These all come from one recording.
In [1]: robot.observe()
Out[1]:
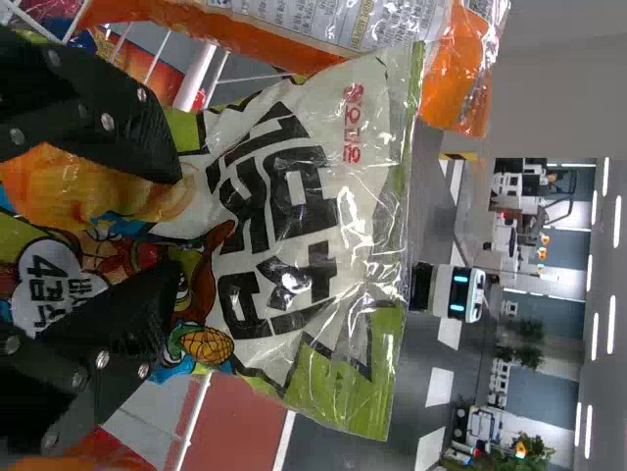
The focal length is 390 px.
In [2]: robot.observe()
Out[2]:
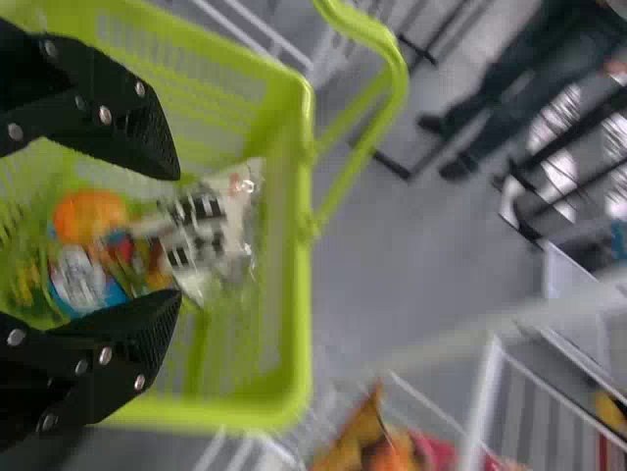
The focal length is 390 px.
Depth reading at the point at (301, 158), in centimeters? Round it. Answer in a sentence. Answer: It's roughly 29 cm from the lens.
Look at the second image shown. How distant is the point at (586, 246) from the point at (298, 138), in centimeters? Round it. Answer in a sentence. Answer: I'd say 204 cm.
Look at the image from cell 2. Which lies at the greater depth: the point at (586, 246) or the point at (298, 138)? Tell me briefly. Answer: Farther: the point at (586, 246)
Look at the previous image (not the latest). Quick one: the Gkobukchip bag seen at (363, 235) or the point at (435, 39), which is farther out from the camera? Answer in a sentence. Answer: That would be the point at (435, 39).
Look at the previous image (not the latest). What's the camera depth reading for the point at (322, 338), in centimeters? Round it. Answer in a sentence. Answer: The point at (322, 338) sits about 13 cm away.
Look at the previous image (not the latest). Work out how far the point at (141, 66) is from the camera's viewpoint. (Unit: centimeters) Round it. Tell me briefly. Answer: Close to 26 cm.
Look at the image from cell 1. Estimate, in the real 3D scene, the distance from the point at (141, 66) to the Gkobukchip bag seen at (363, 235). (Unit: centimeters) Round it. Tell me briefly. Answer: Approximately 22 cm.
